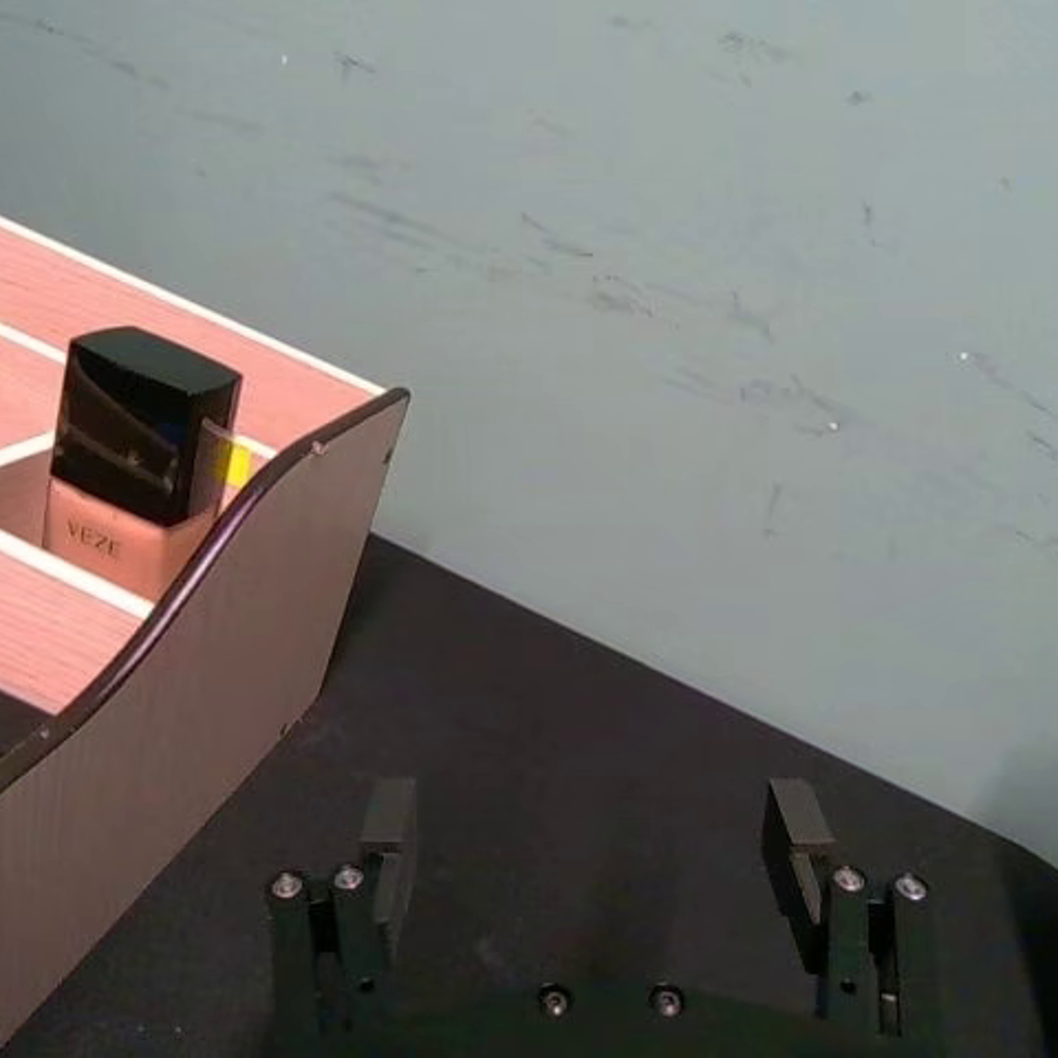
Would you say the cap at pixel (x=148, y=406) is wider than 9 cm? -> No.
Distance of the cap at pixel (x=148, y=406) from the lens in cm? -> 21.9 cm.
